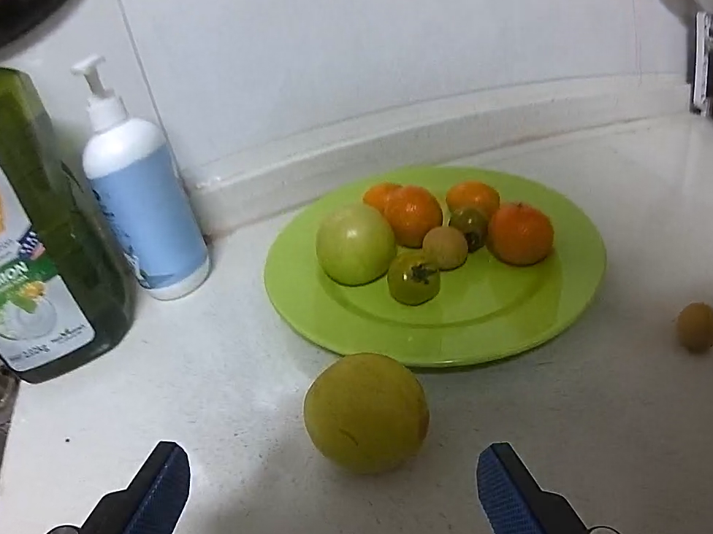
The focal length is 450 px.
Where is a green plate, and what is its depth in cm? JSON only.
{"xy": [494, 310], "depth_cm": 23.9}
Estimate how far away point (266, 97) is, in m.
0.341
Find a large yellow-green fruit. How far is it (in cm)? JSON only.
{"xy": [364, 408], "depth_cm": 16.5}
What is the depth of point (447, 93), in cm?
38.5
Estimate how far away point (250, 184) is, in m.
0.371
